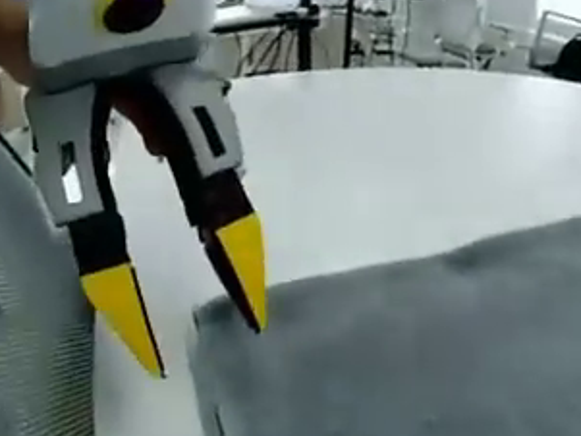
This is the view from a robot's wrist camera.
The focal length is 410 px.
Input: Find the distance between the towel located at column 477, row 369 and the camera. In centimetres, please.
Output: 18.8 cm
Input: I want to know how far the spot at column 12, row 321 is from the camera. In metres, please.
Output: 0.187 m
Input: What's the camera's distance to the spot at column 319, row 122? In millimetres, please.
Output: 511 mm
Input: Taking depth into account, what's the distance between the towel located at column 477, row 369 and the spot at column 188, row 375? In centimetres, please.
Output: 15.5 cm
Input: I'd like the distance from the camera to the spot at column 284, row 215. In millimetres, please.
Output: 324 mm
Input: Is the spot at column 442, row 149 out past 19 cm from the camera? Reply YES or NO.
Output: YES
